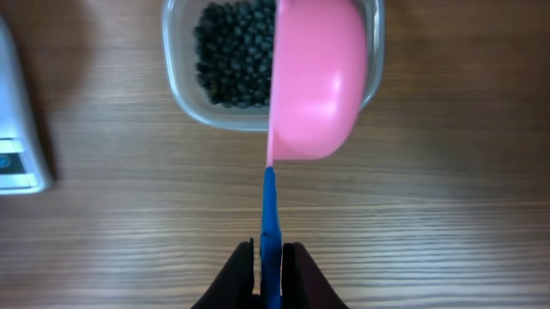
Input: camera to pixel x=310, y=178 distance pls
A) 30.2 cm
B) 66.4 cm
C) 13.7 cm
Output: A
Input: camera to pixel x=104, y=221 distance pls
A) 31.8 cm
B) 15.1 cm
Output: A
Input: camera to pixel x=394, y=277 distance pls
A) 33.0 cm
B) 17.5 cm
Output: A
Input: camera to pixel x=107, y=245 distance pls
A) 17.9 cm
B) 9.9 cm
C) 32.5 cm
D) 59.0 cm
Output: C
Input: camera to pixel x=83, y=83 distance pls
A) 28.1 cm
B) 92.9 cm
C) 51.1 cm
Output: A
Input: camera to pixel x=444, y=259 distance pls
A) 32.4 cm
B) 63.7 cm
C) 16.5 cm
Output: A
